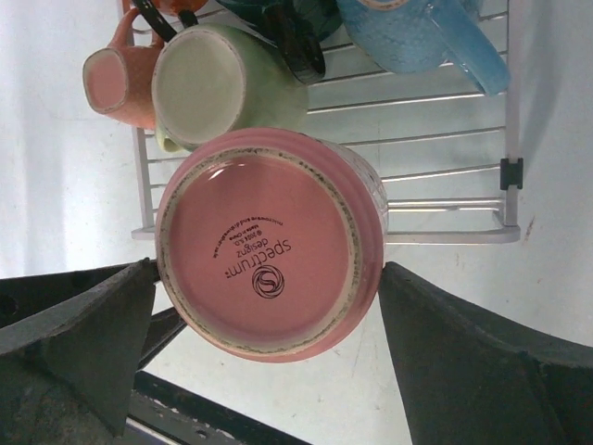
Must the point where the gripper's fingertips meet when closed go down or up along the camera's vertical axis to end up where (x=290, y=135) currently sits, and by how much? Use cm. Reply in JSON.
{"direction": "up", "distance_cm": 4.5}

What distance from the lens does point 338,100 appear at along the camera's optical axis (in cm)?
35.0

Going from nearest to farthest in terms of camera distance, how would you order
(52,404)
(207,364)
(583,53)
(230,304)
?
(52,404) → (230,304) → (583,53) → (207,364)

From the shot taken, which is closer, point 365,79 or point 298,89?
point 298,89

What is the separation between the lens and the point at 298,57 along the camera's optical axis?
252 mm

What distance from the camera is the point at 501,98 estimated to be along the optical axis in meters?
0.306

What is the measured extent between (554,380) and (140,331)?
0.367 feet

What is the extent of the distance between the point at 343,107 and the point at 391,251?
0.435 ft

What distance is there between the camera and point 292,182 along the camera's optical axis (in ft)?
0.430

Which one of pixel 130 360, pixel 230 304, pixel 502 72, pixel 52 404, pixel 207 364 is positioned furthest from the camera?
pixel 207 364

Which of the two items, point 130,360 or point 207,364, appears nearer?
point 130,360

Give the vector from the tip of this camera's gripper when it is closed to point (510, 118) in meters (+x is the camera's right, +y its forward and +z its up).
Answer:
(0.141, 0.101, 0.080)

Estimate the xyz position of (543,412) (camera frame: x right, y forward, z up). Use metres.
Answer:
(0.038, 0.063, -0.029)

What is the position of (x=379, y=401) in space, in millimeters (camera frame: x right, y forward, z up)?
(79, 389, -172)

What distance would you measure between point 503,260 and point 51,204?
52.7cm

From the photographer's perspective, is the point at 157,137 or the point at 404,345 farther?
the point at 157,137

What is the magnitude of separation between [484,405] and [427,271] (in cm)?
28.1

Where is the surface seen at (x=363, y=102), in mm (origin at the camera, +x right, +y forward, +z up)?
(56, 342, 101)

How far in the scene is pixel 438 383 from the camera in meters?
0.099

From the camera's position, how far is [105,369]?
0.327ft

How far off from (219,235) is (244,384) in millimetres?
353

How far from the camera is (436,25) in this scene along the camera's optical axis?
0.628 ft

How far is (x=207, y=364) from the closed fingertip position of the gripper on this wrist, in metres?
0.357

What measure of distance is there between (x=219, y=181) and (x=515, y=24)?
0.702 feet

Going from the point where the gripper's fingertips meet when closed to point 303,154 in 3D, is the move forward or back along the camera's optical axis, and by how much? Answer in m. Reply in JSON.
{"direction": "back", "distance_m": 0.021}

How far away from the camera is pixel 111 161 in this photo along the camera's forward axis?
0.457 m

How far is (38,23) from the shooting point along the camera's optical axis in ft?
1.514
